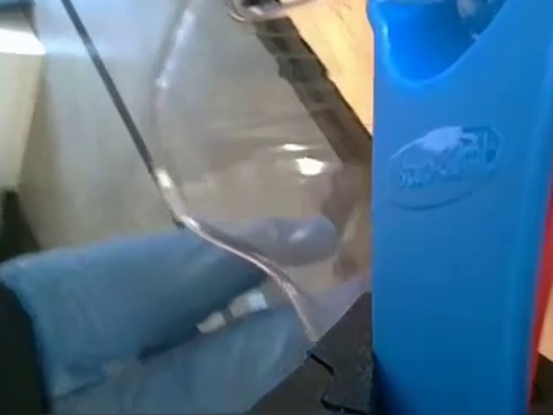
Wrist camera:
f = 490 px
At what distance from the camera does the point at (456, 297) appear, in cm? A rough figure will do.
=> 6 cm.
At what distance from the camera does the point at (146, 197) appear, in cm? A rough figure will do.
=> 226 cm.
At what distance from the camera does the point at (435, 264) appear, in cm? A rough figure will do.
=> 6 cm.
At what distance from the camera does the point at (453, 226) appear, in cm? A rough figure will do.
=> 6 cm.
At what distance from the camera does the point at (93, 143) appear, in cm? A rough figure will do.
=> 258 cm.
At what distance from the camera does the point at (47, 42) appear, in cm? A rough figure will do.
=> 280 cm.
